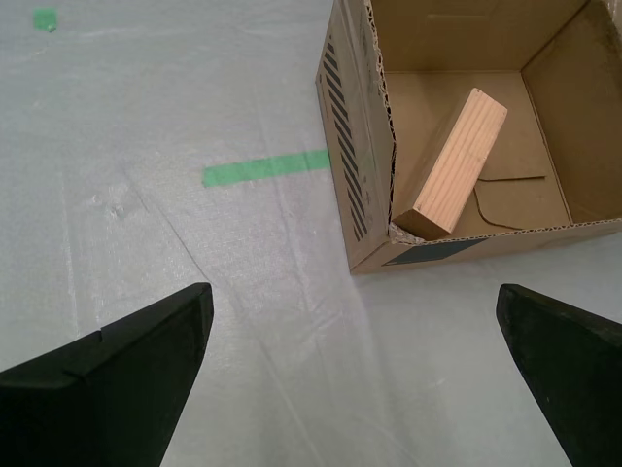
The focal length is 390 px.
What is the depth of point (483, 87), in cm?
39.2
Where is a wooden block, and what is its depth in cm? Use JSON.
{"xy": [457, 151], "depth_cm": 29.5}
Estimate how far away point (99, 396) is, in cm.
6.1
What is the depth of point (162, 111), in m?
0.340
